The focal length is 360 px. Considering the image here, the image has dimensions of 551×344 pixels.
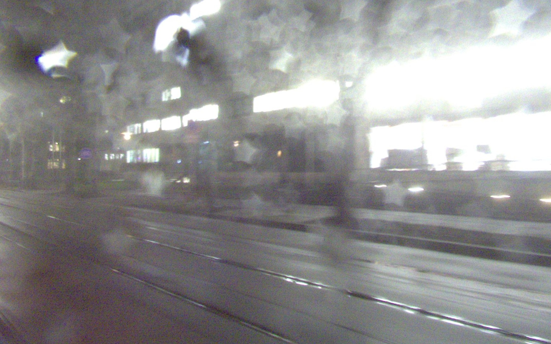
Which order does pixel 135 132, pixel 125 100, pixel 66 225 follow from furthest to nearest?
pixel 125 100 > pixel 135 132 > pixel 66 225

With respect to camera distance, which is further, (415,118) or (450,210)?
(415,118)

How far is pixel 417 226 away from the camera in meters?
8.89

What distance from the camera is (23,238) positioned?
8024mm

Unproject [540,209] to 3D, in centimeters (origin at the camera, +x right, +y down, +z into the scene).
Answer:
(804, 110, 1080)

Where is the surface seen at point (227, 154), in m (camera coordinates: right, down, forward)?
(-4.04, -1.39, 29.59)

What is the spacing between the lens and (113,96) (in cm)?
2601

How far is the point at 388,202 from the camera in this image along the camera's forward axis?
1379 centimetres

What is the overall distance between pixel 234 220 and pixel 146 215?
3252mm

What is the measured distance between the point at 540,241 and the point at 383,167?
417 inches

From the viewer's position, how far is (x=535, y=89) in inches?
663

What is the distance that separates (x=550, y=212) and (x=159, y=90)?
121ft

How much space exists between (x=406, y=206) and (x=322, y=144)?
34.9ft

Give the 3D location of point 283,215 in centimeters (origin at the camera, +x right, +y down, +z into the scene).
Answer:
(26, 137, 1151)

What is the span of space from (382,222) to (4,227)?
1021 cm

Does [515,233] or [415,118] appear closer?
[515,233]

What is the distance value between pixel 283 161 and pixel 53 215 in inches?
614

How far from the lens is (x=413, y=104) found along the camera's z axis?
2067 cm

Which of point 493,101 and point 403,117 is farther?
point 403,117

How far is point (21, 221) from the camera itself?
10.7 metres

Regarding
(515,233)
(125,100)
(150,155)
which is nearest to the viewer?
(515,233)

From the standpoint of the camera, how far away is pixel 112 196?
21.8 meters

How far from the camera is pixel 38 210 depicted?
45.9 feet
